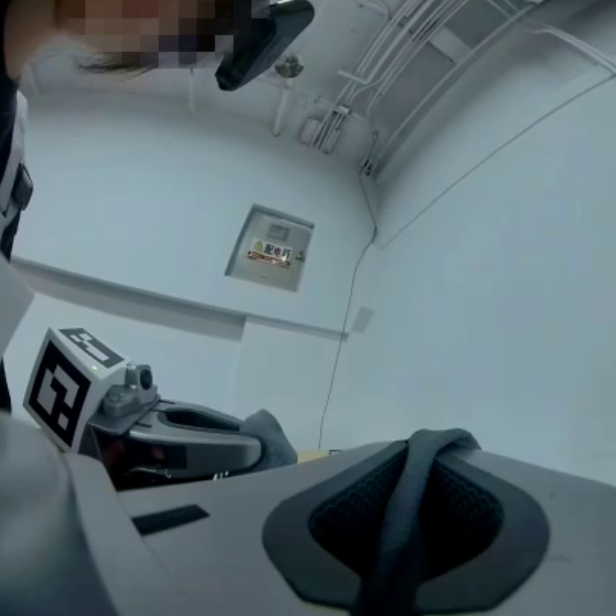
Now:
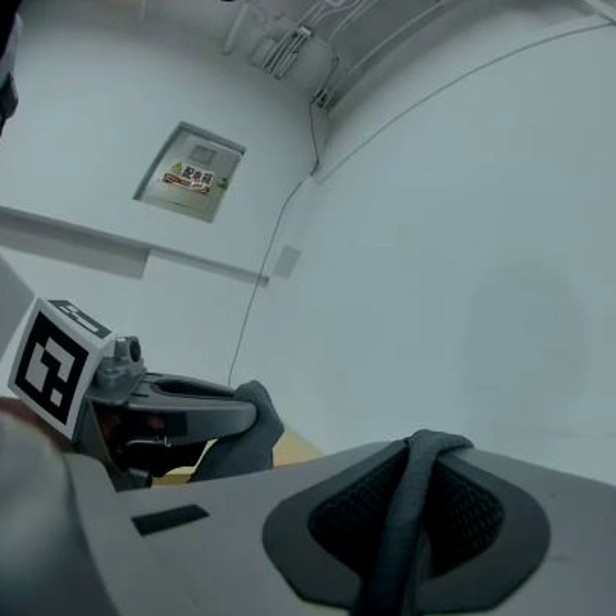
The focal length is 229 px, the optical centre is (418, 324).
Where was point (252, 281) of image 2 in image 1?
[335, 338]
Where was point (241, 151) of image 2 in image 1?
[311, 226]
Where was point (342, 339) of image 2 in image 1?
[423, 386]
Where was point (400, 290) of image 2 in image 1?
[468, 350]
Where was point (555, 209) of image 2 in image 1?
[580, 288]
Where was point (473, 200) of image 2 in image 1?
[518, 279]
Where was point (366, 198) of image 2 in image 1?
[429, 269]
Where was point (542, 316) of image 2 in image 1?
[574, 371]
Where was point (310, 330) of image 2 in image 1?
[392, 378]
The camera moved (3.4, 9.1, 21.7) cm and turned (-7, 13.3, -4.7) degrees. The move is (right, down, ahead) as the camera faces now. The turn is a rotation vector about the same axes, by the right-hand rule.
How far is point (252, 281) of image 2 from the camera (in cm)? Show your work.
Match in image 1: (335, 338)
Lens distortion: too large to triangulate
Depth ≈ 110.4 cm
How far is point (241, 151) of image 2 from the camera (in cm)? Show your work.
Match in image 1: (311, 226)
Lens distortion: too large to triangulate
Depth ≈ 99.1 cm
